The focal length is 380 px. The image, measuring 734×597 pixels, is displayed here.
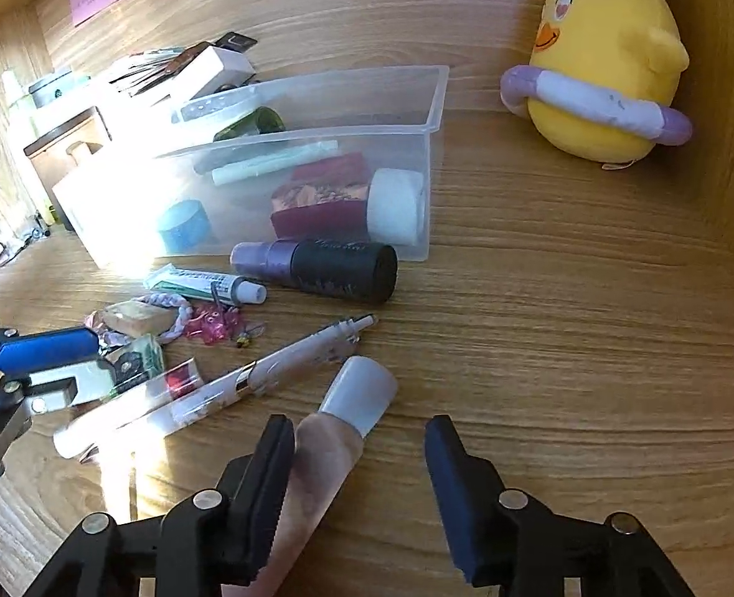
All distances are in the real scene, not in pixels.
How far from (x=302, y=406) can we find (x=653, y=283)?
0.613ft

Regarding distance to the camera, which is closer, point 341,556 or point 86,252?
point 341,556

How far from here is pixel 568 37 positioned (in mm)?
199

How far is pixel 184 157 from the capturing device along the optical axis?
0.17 metres

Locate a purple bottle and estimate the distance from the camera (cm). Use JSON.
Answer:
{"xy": [314, 268], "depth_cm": 17.1}

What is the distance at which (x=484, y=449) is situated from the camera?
0.12 meters

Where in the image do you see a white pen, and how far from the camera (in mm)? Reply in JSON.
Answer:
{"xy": [296, 364], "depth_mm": 151}

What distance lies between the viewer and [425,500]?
0.361 feet

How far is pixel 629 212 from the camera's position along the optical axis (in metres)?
0.21

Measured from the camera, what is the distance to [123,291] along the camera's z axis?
221 mm

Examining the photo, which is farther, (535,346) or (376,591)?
(535,346)

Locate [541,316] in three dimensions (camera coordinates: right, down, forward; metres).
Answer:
(0.078, 0.007, 0.160)

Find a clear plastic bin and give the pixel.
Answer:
(436, 124)

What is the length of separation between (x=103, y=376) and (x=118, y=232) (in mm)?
138

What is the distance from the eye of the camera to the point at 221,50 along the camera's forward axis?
327 millimetres

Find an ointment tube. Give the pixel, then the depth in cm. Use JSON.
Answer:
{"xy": [208, 283], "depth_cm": 18.7}

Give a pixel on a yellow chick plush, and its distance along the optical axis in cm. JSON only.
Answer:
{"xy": [607, 79], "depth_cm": 18.9}

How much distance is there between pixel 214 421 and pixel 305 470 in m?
0.06

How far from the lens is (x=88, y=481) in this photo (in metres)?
0.12

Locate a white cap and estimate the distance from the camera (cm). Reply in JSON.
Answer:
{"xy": [360, 393], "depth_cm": 12.5}

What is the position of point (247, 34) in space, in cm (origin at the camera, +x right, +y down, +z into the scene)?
(-13.3, -30.8, 35.3)

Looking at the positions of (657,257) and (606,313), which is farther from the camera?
(657,257)

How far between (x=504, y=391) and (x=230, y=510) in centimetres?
10.5
